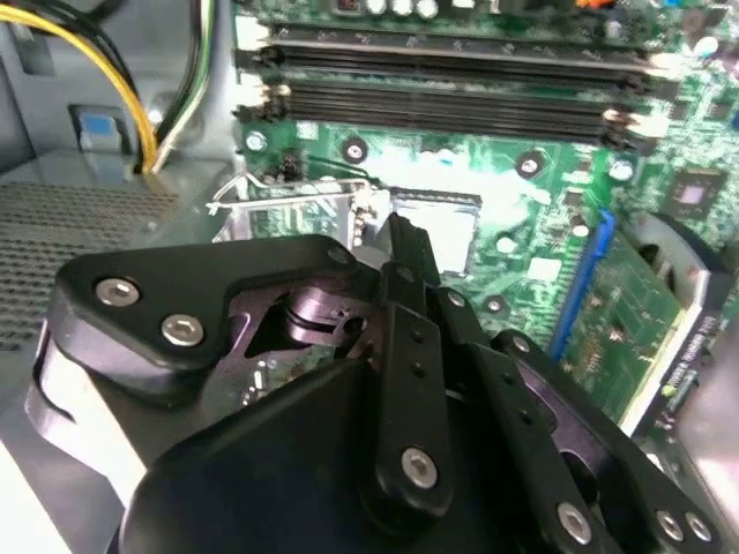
The image puts the spot at pixel <140, 217> at a depth of 6 inches.
The spot at pixel <97, 102> appears at a camera distance of 8 inches.
The distance from the camera to the spot at pixel <654, 456> is 11 inches.
Looking through the camera, the spot at pixel <437, 64> is about 7 inches away.
Of the two, the spot at pixel <351, 276> and the spot at pixel <95, 324>, the farther is the spot at pixel <351, 276>.
In this image, the depth of the spot at pixel <632, 226> is roughly 7 inches.
